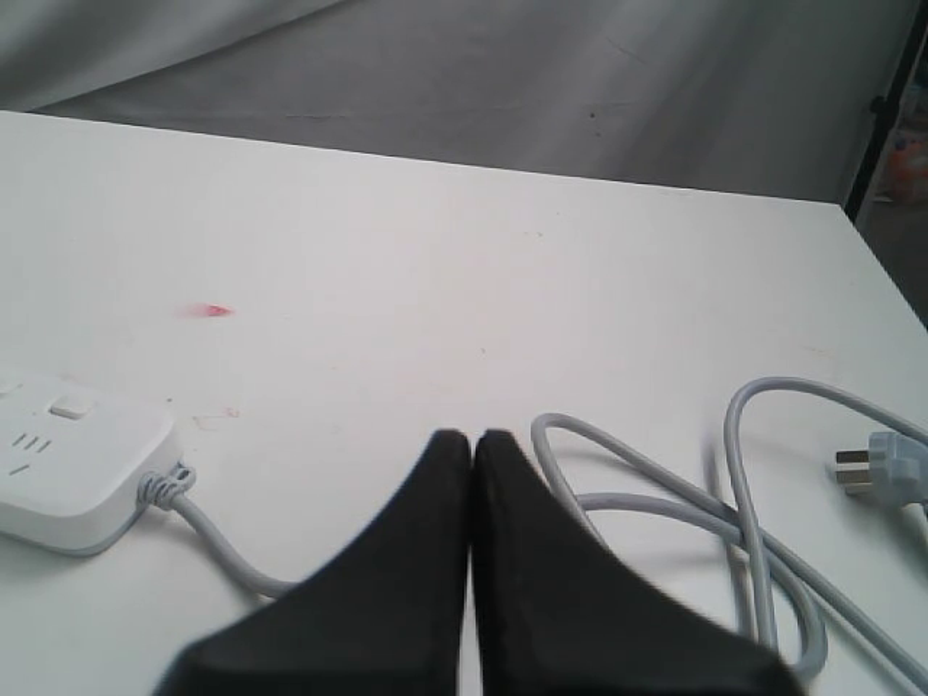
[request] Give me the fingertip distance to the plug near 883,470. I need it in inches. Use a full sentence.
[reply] Measured from the fingertips, the plug near 883,470 is 12.2in away.
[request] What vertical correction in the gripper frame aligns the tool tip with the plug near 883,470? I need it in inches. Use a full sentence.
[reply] In gripper coordinates, the vertical correction needed to align with the plug near 883,470 is 4.7in down.
